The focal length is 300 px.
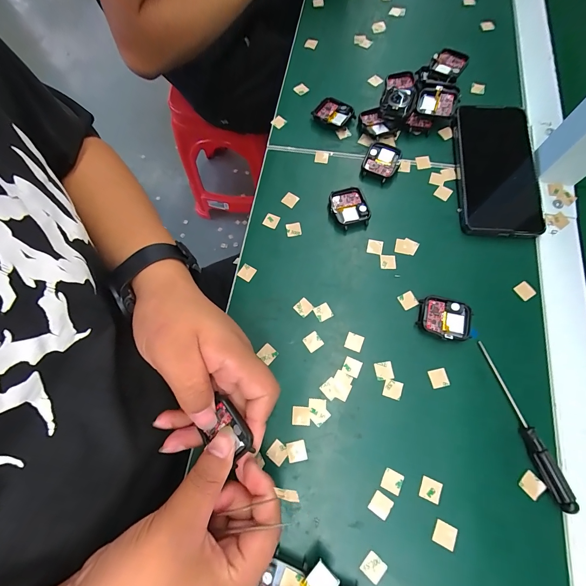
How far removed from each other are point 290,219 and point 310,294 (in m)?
0.089

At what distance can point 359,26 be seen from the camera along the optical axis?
17.36 inches

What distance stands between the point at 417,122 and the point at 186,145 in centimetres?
74.1

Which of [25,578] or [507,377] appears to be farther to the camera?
[507,377]

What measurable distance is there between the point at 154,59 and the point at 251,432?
1.847 feet

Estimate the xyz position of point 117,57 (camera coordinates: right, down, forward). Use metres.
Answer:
(-1.173, -1.577, 2.020)

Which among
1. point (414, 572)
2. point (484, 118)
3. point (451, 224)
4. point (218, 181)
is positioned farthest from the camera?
point (218, 181)

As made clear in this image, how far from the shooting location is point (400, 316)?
0.291m

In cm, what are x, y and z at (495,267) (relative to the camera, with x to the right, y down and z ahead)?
(20.2, -2.5, 30.1)

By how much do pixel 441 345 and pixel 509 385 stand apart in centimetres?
6.3

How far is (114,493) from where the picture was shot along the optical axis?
0.726ft

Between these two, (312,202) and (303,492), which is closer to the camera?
(303,492)

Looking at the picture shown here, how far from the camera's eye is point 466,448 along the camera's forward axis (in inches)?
9.92

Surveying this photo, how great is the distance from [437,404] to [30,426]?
299 millimetres

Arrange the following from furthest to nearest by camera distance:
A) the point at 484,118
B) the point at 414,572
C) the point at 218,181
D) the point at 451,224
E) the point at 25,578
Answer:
the point at 218,181 > the point at 484,118 > the point at 451,224 > the point at 414,572 > the point at 25,578

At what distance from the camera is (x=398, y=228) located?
1.043ft

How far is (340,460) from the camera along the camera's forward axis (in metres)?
0.253

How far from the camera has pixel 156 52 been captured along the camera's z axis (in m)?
0.463

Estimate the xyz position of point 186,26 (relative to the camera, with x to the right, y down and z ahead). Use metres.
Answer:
(-0.150, -0.375, 0.425)

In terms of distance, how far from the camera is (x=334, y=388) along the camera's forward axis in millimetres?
271

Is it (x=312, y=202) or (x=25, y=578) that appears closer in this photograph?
(x=25, y=578)

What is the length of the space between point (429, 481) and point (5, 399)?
297 millimetres

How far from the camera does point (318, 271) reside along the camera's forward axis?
1.017ft
